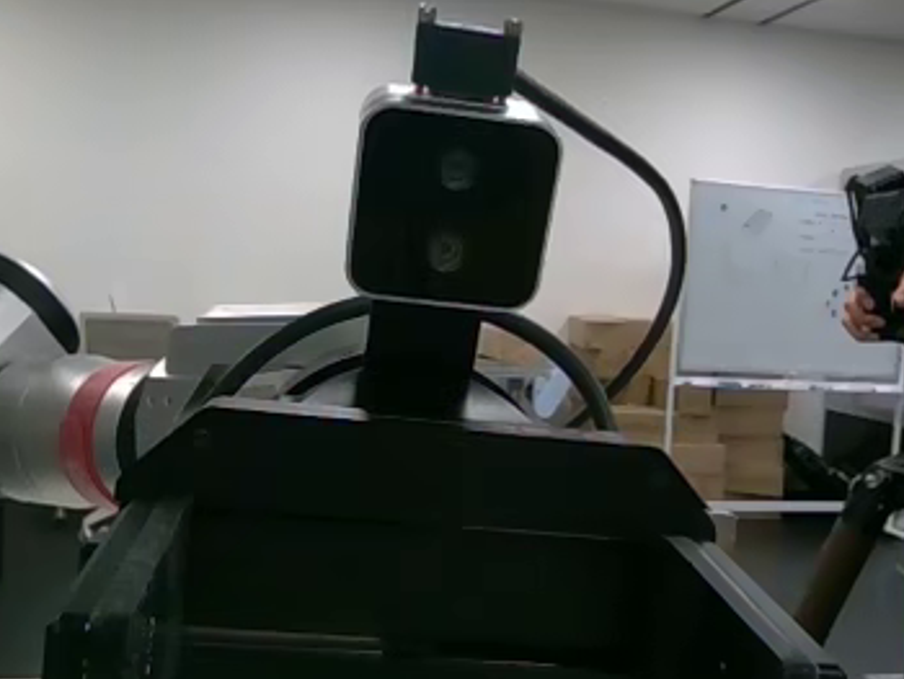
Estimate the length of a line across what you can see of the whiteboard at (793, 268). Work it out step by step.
Actual size ≈ 93.8 cm
Endpoints: (787, 377), (799, 189)
Size in the image = √((799 - 787)² + (377 - 189)²) = 188 px
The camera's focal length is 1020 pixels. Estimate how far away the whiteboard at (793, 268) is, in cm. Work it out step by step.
Distance from the camera = focal length · actual size / size in the image = 1020 · 93.8 / 188 = 508.9 cm
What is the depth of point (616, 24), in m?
5.946
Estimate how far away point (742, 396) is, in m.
5.376
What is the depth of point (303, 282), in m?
5.367
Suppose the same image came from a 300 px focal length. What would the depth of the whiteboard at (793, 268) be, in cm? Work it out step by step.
Distance from the camera = focal length · actual size / size in the image = 300 · 93.8 / 188 = 149.7 cm
